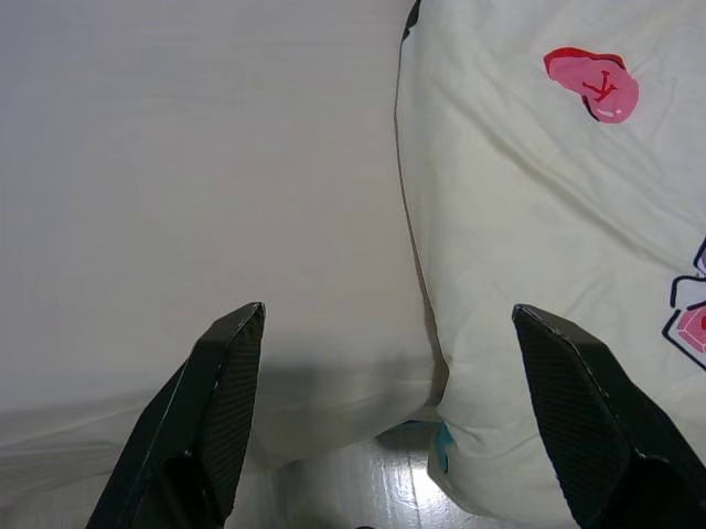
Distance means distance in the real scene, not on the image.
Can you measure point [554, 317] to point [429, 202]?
19.4cm

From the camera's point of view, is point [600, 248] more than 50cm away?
Nope

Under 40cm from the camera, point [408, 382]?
Yep

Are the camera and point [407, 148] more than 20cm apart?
Yep

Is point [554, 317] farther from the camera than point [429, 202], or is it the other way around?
Point [429, 202]

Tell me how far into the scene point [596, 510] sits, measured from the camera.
7.8cm

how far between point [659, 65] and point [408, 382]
30.3cm

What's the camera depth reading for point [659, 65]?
33.8cm

